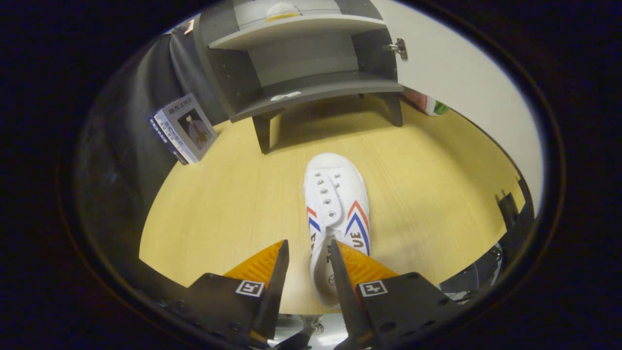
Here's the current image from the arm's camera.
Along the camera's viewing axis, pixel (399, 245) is 7.2 inches out.
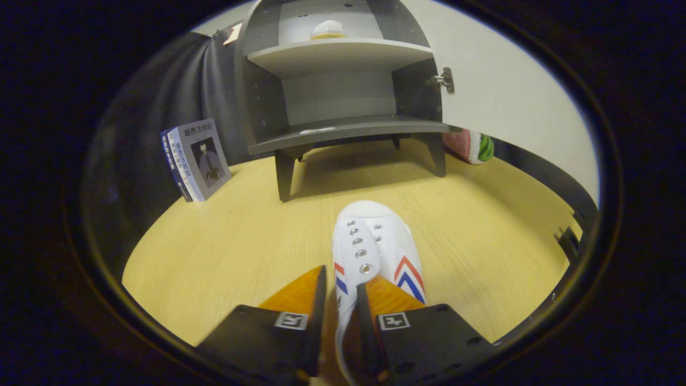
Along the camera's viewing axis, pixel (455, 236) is 8.2 inches out.
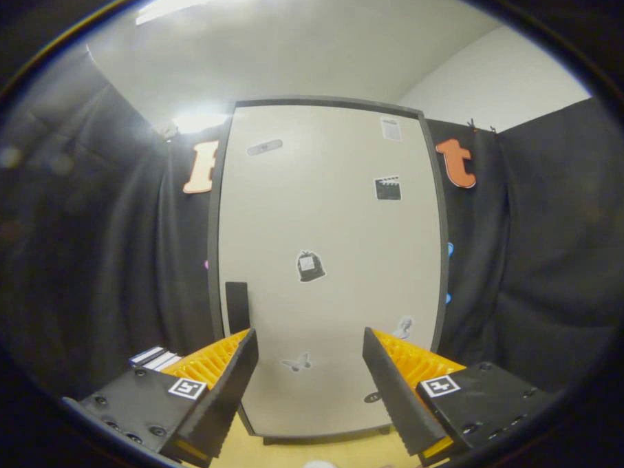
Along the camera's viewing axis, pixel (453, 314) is 29.8 inches out.
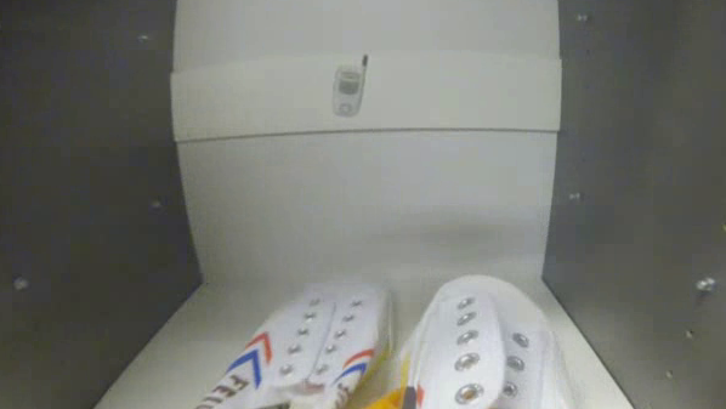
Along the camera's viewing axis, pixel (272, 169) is 14.1 inches out.
